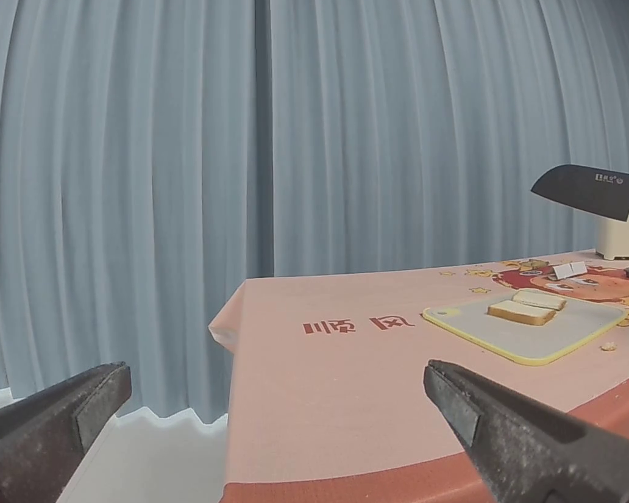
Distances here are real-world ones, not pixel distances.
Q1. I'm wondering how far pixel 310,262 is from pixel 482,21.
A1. 1420 mm

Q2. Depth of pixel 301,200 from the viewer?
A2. 1187 mm

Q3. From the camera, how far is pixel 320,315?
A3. 466 mm

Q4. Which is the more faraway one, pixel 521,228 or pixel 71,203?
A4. Pixel 521,228

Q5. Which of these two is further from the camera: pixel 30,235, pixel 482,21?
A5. Pixel 482,21

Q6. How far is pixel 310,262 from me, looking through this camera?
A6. 1225 mm

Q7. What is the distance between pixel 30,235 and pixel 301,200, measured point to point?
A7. 1128 mm

